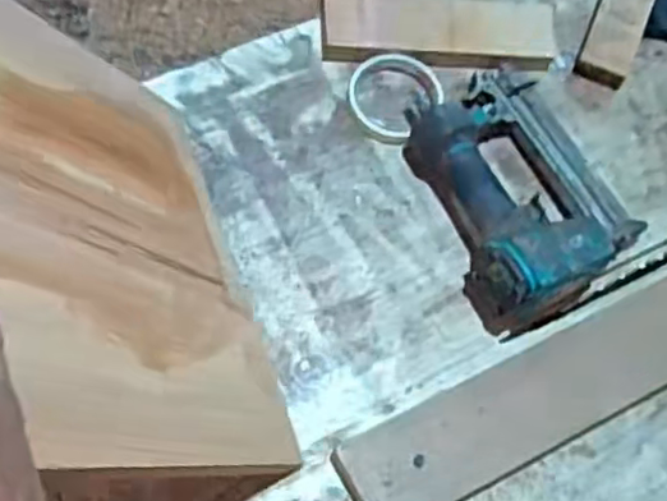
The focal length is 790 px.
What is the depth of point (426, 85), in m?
0.737
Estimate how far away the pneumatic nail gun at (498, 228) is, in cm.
70.1
